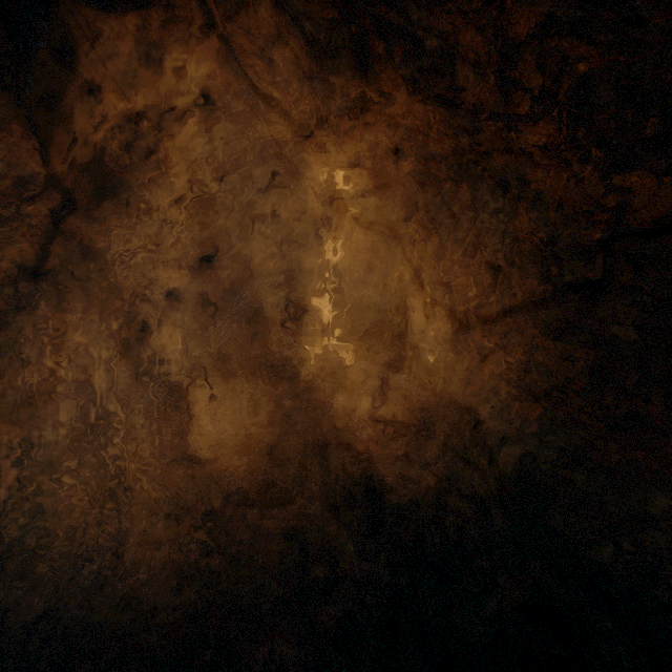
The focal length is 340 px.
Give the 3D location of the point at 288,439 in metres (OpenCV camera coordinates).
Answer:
(-0.46, 1.00, 3.25)

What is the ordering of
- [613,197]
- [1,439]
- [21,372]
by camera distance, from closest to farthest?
[613,197] < [1,439] < [21,372]

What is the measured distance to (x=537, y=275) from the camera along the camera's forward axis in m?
2.52

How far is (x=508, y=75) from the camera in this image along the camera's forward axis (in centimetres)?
200

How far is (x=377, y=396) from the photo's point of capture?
3389 millimetres

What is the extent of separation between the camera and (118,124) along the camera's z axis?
3514 millimetres

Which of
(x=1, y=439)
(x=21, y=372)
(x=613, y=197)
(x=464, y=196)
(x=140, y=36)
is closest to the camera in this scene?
(x=613, y=197)

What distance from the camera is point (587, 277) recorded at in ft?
7.27

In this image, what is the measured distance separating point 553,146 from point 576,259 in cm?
74

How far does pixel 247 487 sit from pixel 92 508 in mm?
1635

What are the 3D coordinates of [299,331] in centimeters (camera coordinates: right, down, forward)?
(-46, -6, 431)

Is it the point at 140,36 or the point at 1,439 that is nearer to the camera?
the point at 140,36

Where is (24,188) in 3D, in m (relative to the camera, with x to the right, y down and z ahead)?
(-3.07, -1.45, 3.31)

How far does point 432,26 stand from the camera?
2.08 meters

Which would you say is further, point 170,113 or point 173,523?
point 170,113

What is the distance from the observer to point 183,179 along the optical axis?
4.28 metres

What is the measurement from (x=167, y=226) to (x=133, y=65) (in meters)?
1.66

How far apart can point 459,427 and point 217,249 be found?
426 cm

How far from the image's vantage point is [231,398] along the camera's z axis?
376cm

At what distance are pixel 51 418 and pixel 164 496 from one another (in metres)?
2.02

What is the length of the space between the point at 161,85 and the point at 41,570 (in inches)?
189

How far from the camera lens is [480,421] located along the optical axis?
2.91m
